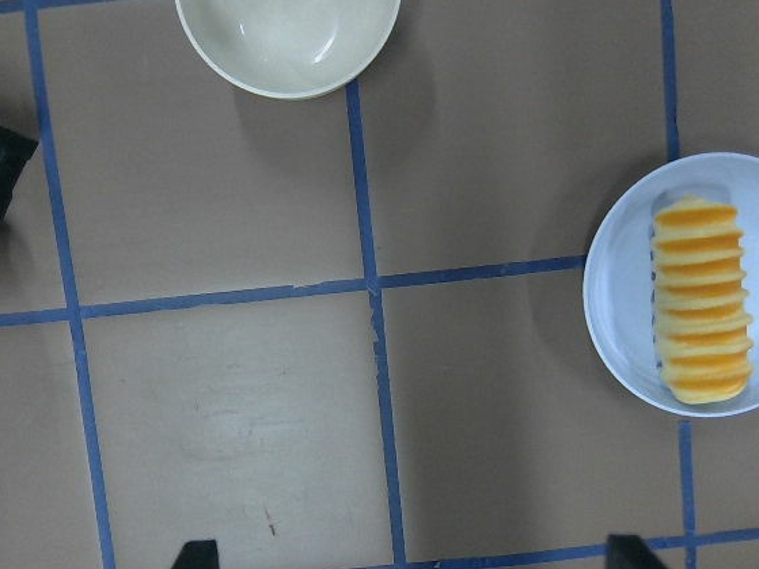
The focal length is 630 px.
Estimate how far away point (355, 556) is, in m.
0.524
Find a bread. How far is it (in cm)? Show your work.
Pixel: (704, 342)
Endpoints: (700, 198), (704, 402)
Apparent size = √((704 - 700)² + (402 - 198)²) = 204 px
Physical size ≈ 15.1 cm
Depth = focal length × physical size / apparent size = 630 × 15.1 / 204 = 46.6 cm
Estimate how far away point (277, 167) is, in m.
0.491
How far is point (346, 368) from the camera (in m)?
0.508
